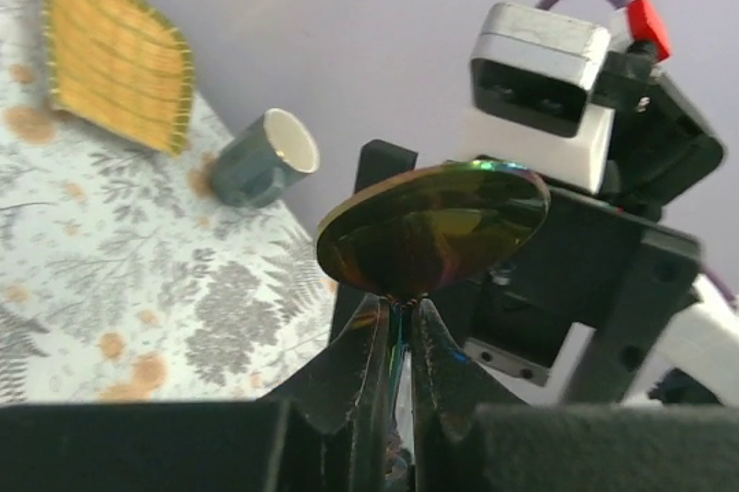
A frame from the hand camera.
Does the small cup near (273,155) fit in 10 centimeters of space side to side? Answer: Yes.
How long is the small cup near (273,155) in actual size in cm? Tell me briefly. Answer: Best guess, 13.0 centimeters.
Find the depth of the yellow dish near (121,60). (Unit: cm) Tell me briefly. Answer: 58.6 centimeters or so.
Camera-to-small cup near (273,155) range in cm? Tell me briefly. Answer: It's roughly 56.9 centimeters from the lens.
